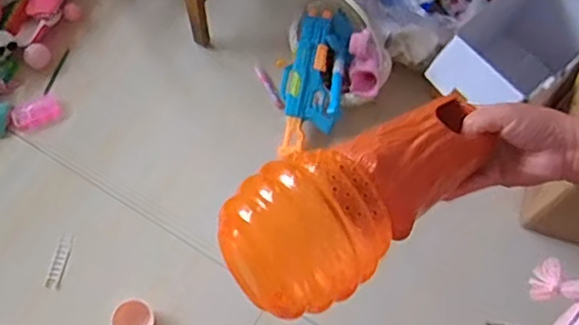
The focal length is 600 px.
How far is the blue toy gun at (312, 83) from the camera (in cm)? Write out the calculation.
Opposite edges: (324, 11), (302, 148)
Real size ≈ 32.8 cm
Size in pixels = √((324 − 302)² + (148 − 11)²) = 139 px
Distance = focal length × real size ÷ size in pixels = 600 × 32.8 ÷ 139 = 141.6 cm
